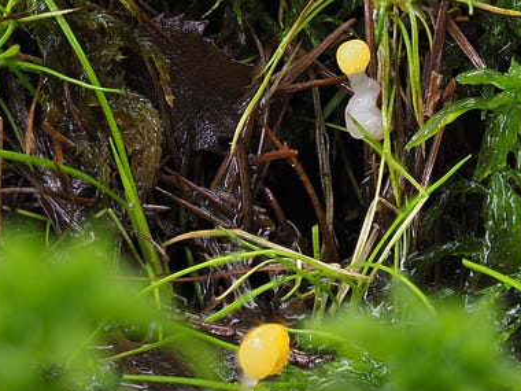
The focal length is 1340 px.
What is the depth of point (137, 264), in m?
0.180
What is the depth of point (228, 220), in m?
0.183
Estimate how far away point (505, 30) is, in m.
0.181
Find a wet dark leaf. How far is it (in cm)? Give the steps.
Location: (199, 85)
Edges: (178, 18), (217, 150)
Size in the image = √((217 − 178)² + (150 − 18)²) = 138 px
Real size ≈ 1.9 cm
Distance = focal length × real size / size in the image = 1340 × 1.9 / 138 = 18.4 cm
